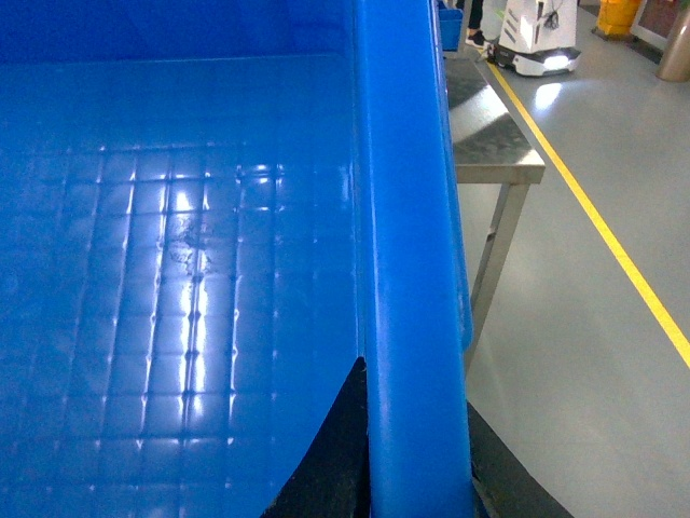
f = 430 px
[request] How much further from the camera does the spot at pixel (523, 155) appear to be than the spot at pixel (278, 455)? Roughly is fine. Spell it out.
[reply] six hundred twenty-one millimetres
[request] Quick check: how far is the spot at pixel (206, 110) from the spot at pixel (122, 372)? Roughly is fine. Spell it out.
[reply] one hundred sixty-three millimetres
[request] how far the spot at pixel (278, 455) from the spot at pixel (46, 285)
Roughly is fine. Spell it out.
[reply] one hundred sixty-four millimetres
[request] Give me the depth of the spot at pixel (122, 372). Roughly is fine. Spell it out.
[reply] two hundred twenty-seven millimetres
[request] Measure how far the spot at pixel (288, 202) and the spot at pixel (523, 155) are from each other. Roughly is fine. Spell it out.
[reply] seven hundred sixteen millimetres
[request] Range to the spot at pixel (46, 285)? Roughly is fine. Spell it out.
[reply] two hundred forty-six millimetres
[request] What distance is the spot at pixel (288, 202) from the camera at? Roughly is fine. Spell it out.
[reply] two hundred forty-nine millimetres
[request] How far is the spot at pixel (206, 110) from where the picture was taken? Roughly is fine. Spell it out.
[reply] two hundred seventy-one millimetres
